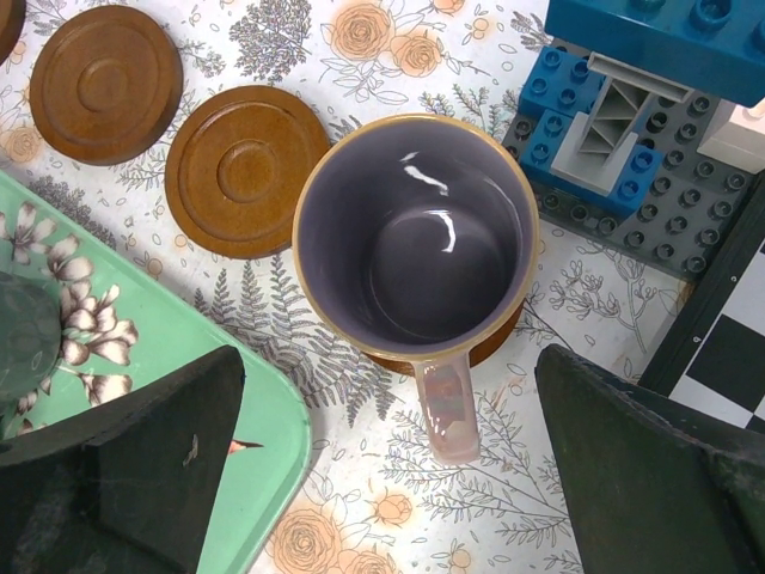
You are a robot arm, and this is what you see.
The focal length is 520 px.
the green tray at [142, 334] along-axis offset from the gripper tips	4.2 in
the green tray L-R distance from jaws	Left 6.2 in
